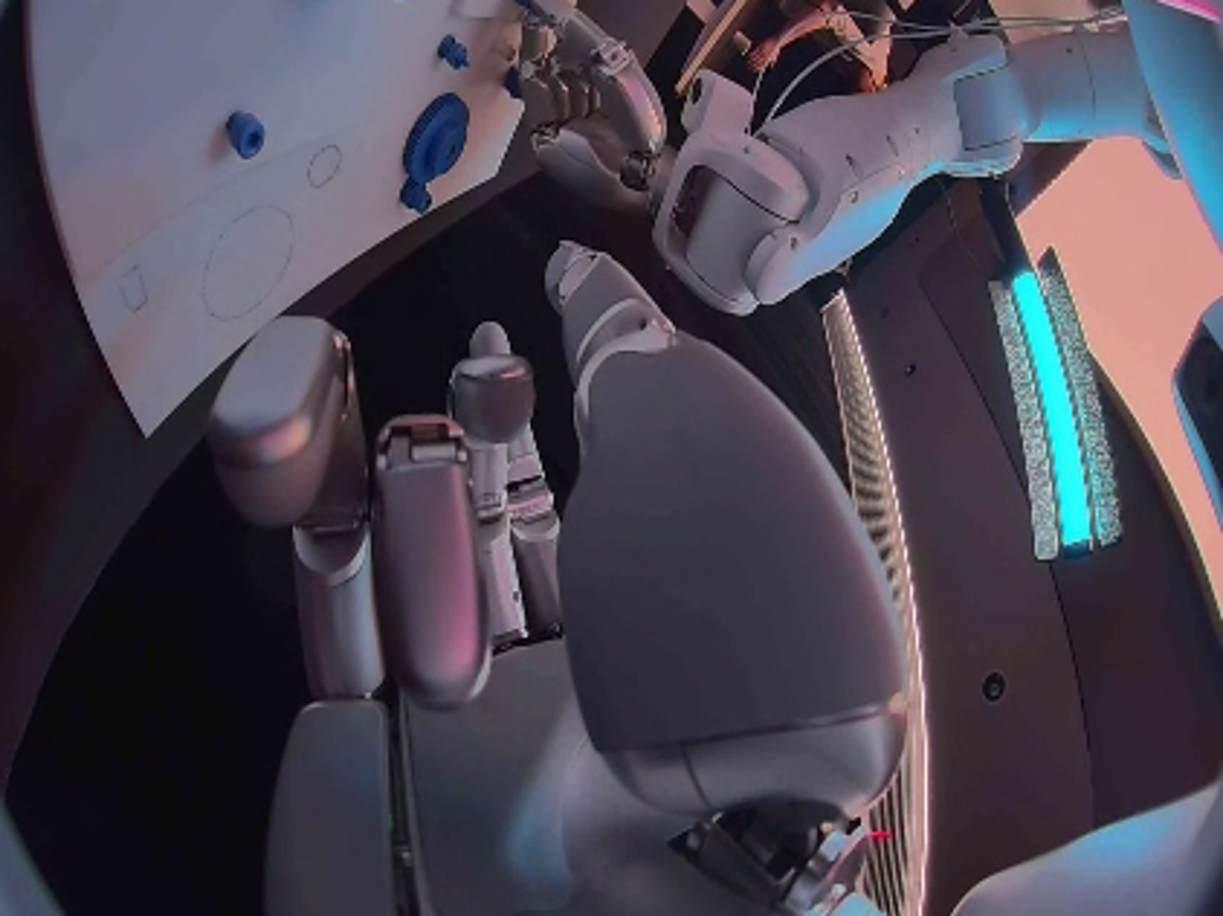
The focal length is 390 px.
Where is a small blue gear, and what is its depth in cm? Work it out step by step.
Pixel: (436, 140)
Endpoints: (404, 204), (459, 95)
Span in pixels = √((459 - 404)² + (204 - 95)²) = 122 px
Real span ≈ 8.0 cm
Distance = focal length × real span / span in pixels = 390 × 8.0 / 122 = 25.6 cm
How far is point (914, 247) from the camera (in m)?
2.077
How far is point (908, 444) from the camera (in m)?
1.513
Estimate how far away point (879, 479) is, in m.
1.582
